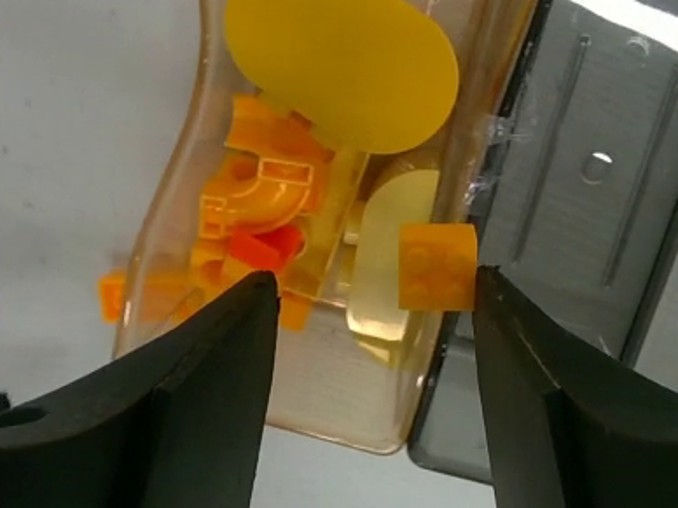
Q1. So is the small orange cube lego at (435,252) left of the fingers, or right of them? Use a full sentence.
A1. To line up with the small orange cube lego at (435,252), the gripper must shift right.

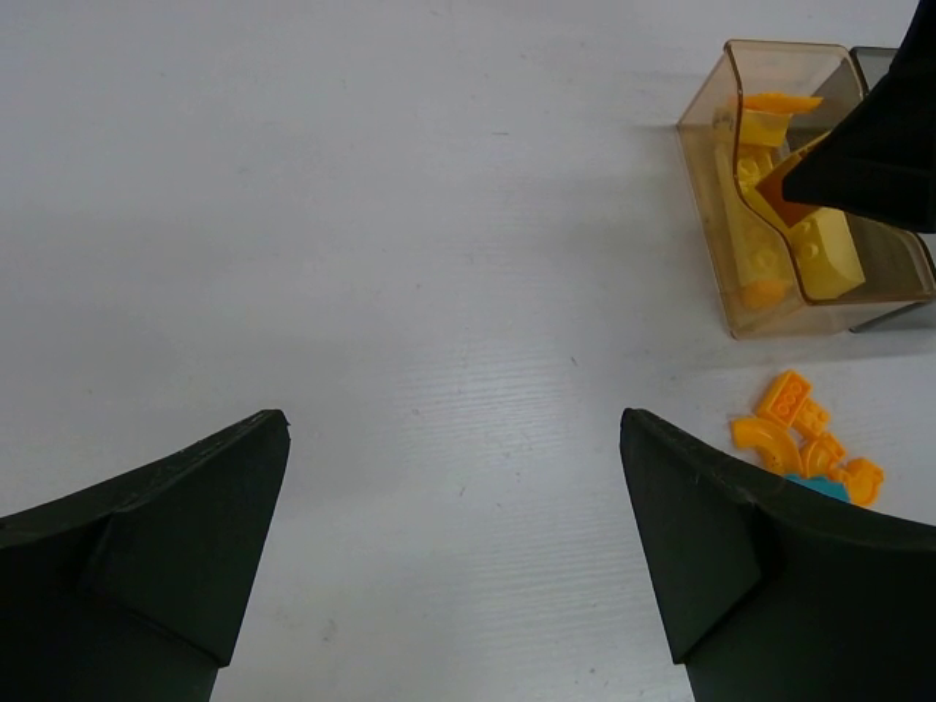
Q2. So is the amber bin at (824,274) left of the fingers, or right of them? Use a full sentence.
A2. To line up with the amber bin at (824,274), the gripper must shift right.

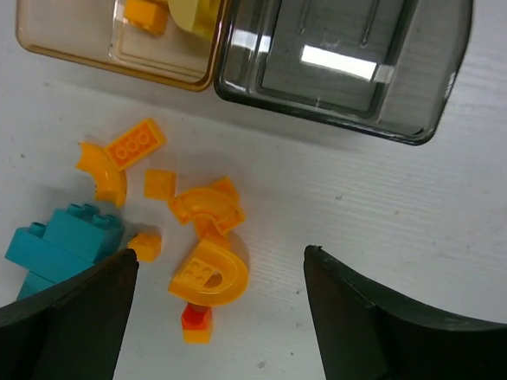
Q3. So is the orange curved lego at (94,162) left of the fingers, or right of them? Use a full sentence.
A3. To line up with the orange curved lego at (94,162), the gripper must shift left.

